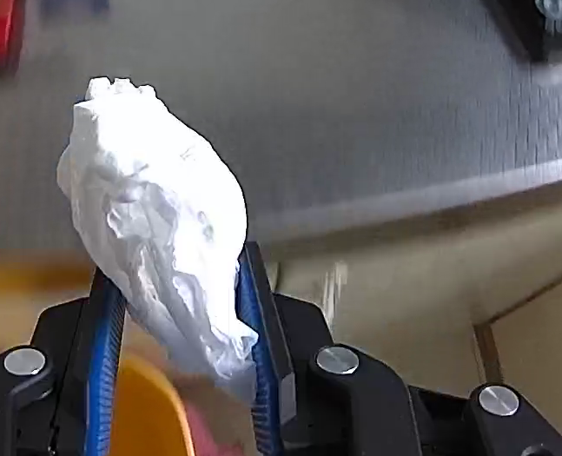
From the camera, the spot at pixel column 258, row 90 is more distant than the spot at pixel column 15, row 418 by 154 mm.
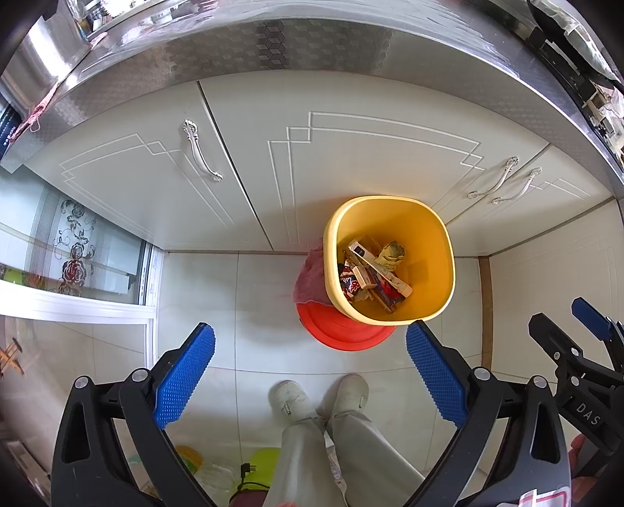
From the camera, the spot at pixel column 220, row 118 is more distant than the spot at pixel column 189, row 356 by 131 mm.
